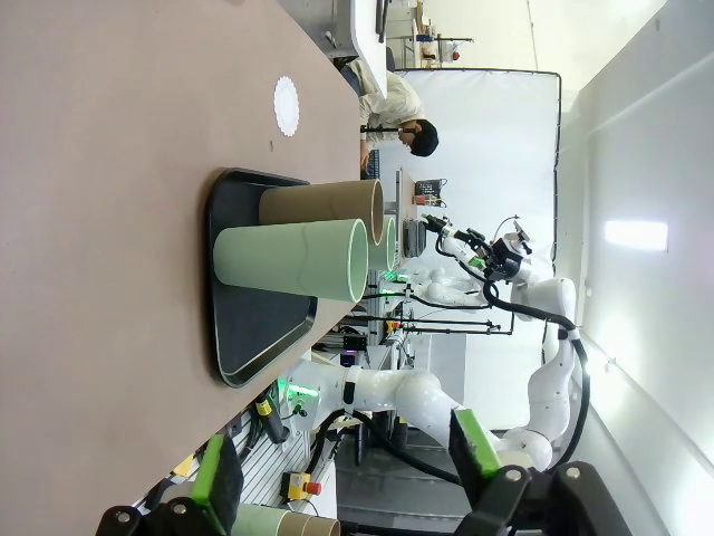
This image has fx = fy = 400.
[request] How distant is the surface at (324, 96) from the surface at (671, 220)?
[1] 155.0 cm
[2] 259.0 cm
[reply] [2]
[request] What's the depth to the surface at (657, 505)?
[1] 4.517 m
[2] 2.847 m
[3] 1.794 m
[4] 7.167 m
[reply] [3]
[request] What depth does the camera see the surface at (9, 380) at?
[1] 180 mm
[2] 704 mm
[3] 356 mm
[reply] [1]
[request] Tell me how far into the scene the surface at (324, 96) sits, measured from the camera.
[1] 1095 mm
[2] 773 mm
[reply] [2]
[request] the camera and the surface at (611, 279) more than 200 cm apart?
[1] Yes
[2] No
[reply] [1]
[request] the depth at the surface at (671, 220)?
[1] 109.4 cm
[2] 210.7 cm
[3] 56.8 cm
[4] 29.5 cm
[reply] [2]
